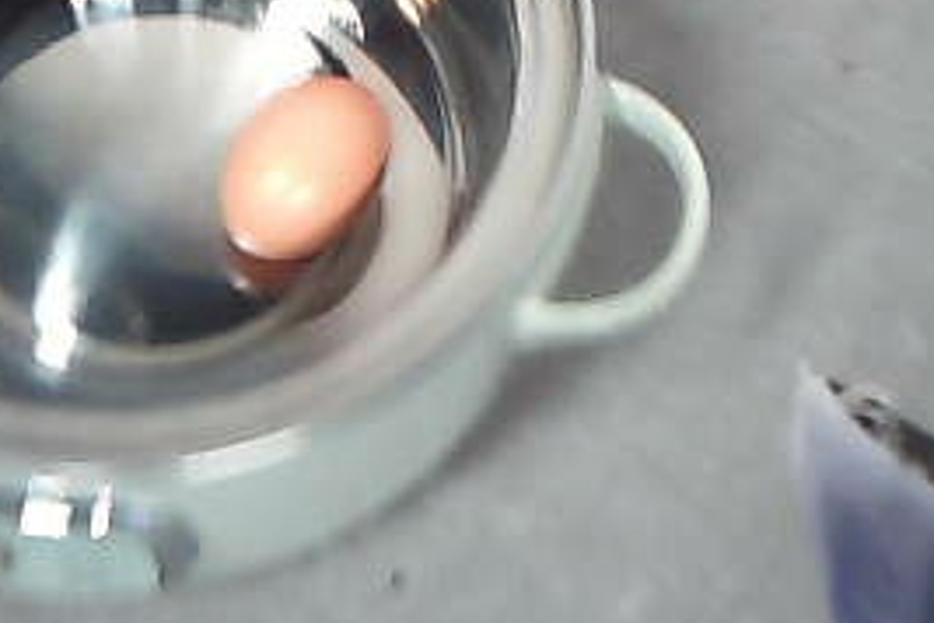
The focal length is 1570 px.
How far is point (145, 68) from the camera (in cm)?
51.4
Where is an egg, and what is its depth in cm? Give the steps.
Position in the image: (306, 159)
Edges: (238, 247), (365, 88)
Apparent span = sqrt((365 - 238)^2 + (247 - 88)^2) = 203 px
True span: about 6.1 cm
Depth = focal length * true span / apparent span = 1570 * 6.1 / 203 = 47.2 cm
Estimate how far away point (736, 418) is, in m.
0.492
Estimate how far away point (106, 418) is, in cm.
35.5
